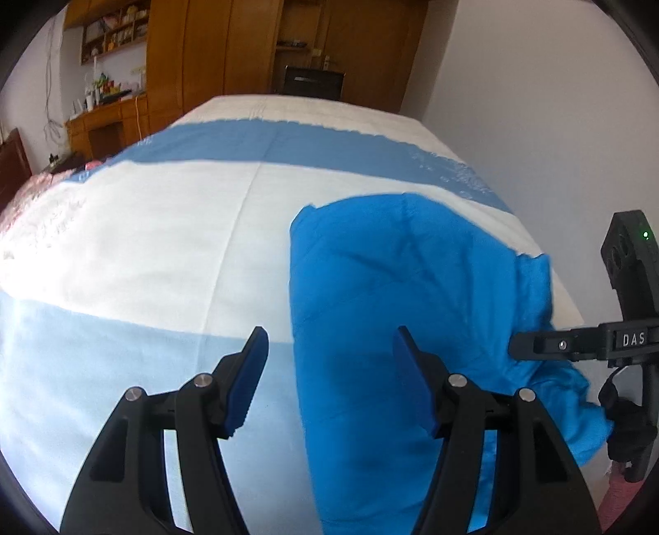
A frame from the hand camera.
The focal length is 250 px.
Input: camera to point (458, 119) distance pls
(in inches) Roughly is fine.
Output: 56 inches
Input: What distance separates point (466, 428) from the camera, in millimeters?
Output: 52 millimeters
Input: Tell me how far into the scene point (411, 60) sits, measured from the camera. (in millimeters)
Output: 1908 millimeters
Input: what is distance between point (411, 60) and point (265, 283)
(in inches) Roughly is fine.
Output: 118 inches
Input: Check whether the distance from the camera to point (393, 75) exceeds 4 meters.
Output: no
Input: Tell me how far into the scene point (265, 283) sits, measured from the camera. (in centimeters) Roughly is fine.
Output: 25 centimeters
